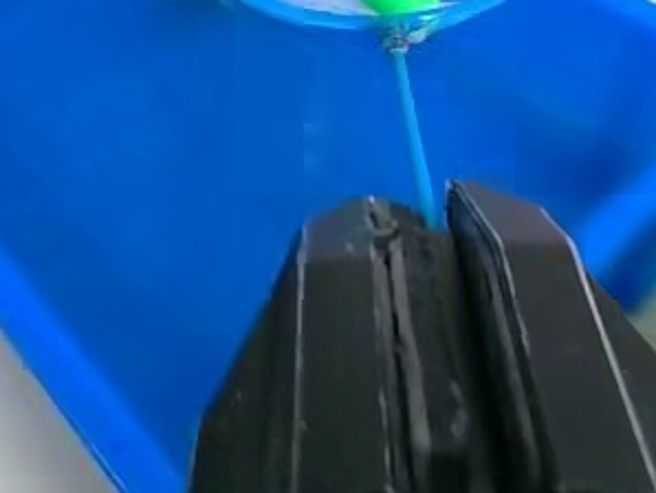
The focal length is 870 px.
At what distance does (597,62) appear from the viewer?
0.262 metres

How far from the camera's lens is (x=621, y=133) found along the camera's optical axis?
26.6 cm

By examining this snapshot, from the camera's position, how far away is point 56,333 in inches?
7.42

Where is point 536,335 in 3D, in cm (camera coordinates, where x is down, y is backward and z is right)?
(0.6, -6.4, 1.5)

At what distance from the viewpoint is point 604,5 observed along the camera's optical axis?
248mm

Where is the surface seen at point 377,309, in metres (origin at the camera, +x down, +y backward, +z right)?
(0.005, -0.068, 0.004)

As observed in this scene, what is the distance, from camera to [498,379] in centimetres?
6.4

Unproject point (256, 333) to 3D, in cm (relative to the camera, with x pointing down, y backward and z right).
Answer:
(0.7, -7.0, -0.6)

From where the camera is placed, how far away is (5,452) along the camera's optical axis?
245mm

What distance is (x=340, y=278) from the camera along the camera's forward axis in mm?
70

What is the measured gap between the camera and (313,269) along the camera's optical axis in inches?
2.82

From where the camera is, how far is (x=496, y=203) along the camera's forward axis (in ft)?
0.268
